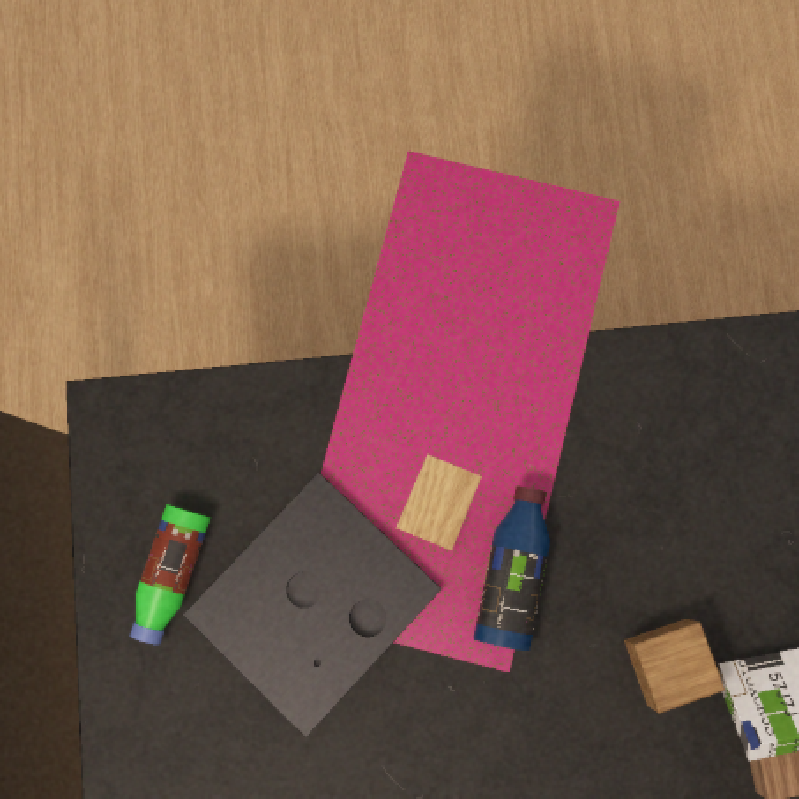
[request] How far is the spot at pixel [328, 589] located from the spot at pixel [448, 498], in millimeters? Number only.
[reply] 147
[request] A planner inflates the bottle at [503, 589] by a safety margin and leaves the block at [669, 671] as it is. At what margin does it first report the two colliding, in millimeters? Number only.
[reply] 91
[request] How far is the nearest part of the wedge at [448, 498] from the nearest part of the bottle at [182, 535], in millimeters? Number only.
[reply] 182
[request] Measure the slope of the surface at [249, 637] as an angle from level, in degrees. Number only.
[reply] 0
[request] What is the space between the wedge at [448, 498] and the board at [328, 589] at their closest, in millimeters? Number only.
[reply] 13
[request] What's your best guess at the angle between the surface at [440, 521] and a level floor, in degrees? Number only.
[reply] 11
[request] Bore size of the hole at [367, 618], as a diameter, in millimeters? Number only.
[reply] 36
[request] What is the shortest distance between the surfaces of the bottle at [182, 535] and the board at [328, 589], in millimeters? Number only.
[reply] 6
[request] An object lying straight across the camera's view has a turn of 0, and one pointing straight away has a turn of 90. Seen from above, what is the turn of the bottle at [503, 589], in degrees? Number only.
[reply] 78
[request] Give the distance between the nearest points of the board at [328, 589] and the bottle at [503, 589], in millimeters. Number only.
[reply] 40
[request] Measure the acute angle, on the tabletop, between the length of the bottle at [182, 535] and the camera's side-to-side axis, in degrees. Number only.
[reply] 73
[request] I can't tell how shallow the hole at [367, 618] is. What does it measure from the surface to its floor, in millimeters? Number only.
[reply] 13
